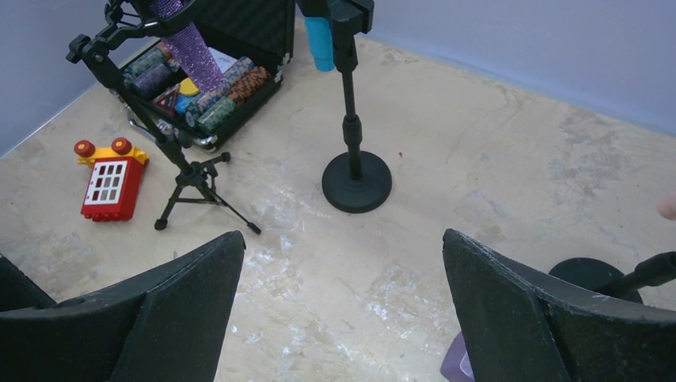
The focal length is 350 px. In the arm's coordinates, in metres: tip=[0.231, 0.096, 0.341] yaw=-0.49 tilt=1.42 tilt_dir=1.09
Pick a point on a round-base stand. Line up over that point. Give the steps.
Round-base stand: at (355, 195)
Where the gripper would land: (368, 371)
Gap right in the picture ~ -0.008 m
Gap up in the picture ~ 0.237 m
Picture right, in the arm's axes = (cos(yaw), sin(yaw)) = (cos(-0.49), sin(-0.49)) = (0.882, -0.471)
Picture up, in the arm's axes = (-sin(yaw), cos(yaw)) = (0.471, 0.882)
Move = gap right * picture right + gap up * picture up = -0.008 * (0.882, -0.471) + 0.237 * (0.471, 0.882) = (0.105, 0.213) m
New position = tip + move = (0.231, 0.096) + (0.105, 0.213) = (0.336, 0.309) m
Length of the move = sqrt(0.105**2 + 0.213**2) = 0.237 m
Lined up before the move (within 0.02 m)? 0.237 >= 0.02, so no
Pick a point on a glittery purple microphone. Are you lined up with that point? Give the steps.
Glittery purple microphone: at (186, 44)
Where the gripper would land: (368, 371)
Gap right in the picture ~ -0.169 m
Gap up in the picture ~ 0.275 m
Picture right, in the arm's axes = (cos(yaw), sin(yaw)) = (cos(-0.49), sin(-0.49)) = (0.882, -0.471)
Picture up, in the arm's axes = (-sin(yaw), cos(yaw)) = (0.471, 0.882)
Move = gap right * picture right + gap up * picture up = -0.169 * (0.882, -0.471) + 0.275 * (0.471, 0.882) = (-0.020, 0.322) m
New position = tip + move = (0.231, 0.096) + (-0.020, 0.322) = (0.211, 0.418) m
Length of the move = sqrt((-0.020)**2 + 0.322**2) = 0.323 m
Lined up (within 0.02 m)? 0.323 >= 0.02, so no
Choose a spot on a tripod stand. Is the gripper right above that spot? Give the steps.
Tripod stand: at (90, 51)
Where the gripper would land: (368, 371)
Gap right in the picture ~ -0.221 m
Gap up in the picture ~ 0.210 m
Picture right, in the arm's axes = (cos(yaw), sin(yaw)) = (cos(-0.49), sin(-0.49)) = (0.882, -0.471)
Picture up, in the arm's axes = (-sin(yaw), cos(yaw)) = (0.471, 0.882)
Move = gap right * picture right + gap up * picture up = -0.221 * (0.882, -0.471) + 0.210 * (0.471, 0.882) = (-0.096, 0.289) m
New position = tip + move = (0.231, 0.096) + (-0.096, 0.289) = (0.135, 0.385) m
Length of the move = sqrt((-0.096)**2 + 0.289**2) = 0.305 m
Lined up (within 0.02 m)? 0.305 >= 0.02, so no
